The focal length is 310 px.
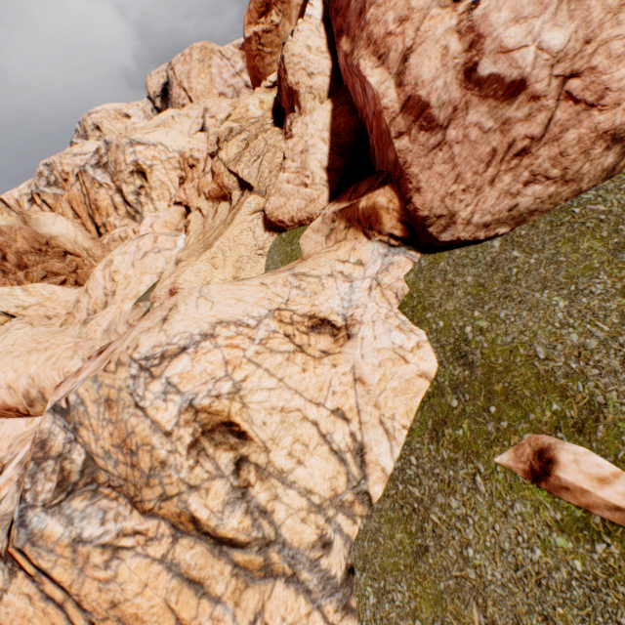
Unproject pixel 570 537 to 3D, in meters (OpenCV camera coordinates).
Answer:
(2.18, 1.90, 2.63)

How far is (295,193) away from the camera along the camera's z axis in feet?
20.6

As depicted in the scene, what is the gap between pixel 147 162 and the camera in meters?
39.4

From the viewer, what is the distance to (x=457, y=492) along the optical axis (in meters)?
3.17

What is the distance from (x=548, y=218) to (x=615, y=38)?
1.77m

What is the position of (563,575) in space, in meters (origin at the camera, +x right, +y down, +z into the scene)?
(2.09, 2.18, 2.59)

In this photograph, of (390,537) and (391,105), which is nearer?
(390,537)

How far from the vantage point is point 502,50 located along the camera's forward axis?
3.44 metres

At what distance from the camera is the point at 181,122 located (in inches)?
2146

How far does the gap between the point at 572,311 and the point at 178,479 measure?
14.2ft

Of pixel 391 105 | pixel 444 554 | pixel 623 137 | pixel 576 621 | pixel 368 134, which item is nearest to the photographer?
pixel 576 621

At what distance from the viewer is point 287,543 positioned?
3.36 meters

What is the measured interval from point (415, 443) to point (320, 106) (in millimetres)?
6446

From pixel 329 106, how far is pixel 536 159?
417cm

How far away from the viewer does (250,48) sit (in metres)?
9.46

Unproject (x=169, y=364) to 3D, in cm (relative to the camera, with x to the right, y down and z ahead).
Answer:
(-162, 59, 355)

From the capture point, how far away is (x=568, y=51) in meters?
3.30

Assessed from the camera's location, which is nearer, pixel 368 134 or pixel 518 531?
pixel 518 531

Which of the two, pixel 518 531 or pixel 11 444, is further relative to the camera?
pixel 11 444

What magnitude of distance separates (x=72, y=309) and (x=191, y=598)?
40.9 ft

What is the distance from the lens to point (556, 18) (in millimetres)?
3252

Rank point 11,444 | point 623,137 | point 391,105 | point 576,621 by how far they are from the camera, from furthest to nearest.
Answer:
point 11,444, point 391,105, point 623,137, point 576,621

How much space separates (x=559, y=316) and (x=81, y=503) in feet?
18.0
